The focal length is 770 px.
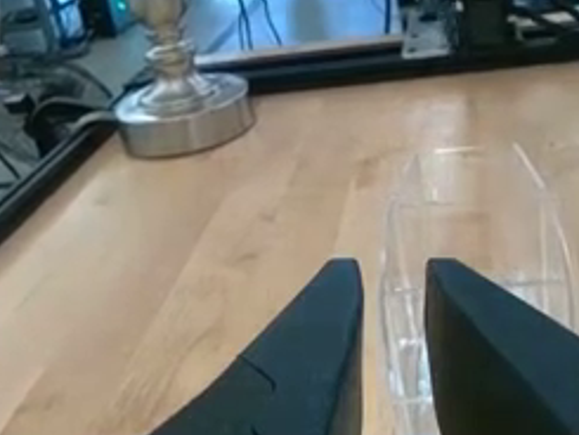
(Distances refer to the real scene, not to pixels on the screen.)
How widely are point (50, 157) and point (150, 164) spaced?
0.303 feet

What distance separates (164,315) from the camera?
458mm

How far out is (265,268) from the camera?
0.483m

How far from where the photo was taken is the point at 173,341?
432mm

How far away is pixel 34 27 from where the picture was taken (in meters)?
5.047

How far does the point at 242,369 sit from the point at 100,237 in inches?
20.00

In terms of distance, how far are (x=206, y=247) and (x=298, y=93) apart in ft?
1.000

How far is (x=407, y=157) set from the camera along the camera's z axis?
590 millimetres

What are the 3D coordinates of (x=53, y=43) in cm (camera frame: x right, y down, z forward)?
(-148.7, -109.8, 477.8)

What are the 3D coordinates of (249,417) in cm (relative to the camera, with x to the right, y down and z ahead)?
(-0.3, 1.6, 6.4)

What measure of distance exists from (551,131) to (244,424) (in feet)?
1.871

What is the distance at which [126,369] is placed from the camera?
1.370 feet

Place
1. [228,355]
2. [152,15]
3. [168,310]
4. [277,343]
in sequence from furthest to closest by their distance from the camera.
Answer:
[152,15], [168,310], [228,355], [277,343]

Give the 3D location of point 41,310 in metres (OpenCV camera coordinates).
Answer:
(-0.154, 0.057, 0.487)

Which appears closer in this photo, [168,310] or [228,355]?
[228,355]

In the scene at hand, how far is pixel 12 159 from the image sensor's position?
318.9cm

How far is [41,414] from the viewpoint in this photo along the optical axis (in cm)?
39.7

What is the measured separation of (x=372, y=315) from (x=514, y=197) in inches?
5.89

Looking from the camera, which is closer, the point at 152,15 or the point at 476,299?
the point at 476,299

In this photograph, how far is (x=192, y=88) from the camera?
27.59 inches

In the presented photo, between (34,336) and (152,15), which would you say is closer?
(34,336)

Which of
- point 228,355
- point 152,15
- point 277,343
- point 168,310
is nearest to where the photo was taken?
point 277,343

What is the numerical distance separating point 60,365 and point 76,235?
0.163 metres
